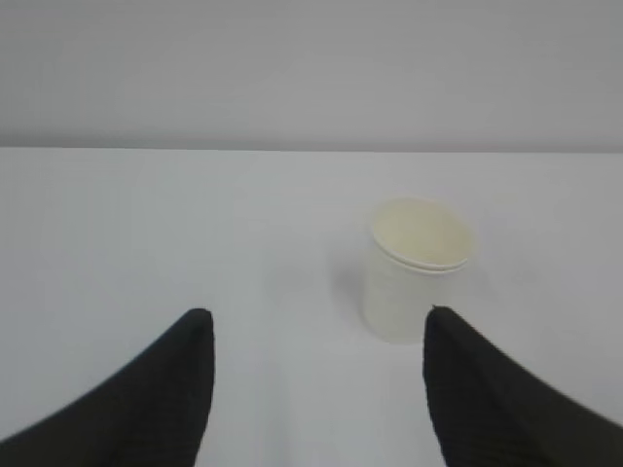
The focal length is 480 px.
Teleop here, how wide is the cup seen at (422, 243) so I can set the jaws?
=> 5.1 cm.
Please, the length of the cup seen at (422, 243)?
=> 9.8 cm.
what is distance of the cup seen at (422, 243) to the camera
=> 32.3 cm.
